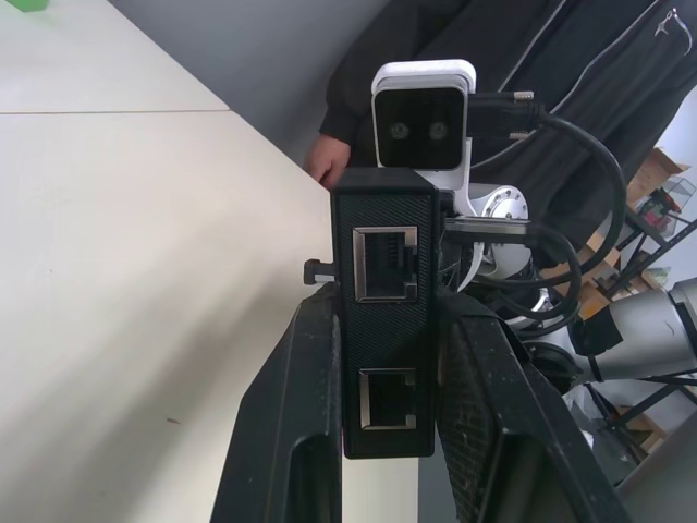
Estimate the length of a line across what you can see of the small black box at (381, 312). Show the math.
Physical span ≈ 1.9 cm
Opposite edges: (338, 314), (434, 310)
Apparent span = √((434 - 338)² + (314 - 310)²) = 96 px
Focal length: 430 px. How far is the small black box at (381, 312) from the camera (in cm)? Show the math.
Depth = focal length × physical span / apparent span = 430 × 1.9 / 96 = 8.5 cm
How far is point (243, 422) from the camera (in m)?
0.061
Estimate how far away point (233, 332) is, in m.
0.286
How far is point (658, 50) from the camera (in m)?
0.645
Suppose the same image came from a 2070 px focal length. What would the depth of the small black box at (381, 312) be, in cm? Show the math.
Depth = focal length × physical span / apparent span = 2070 × 1.9 / 96 = 41.0 cm
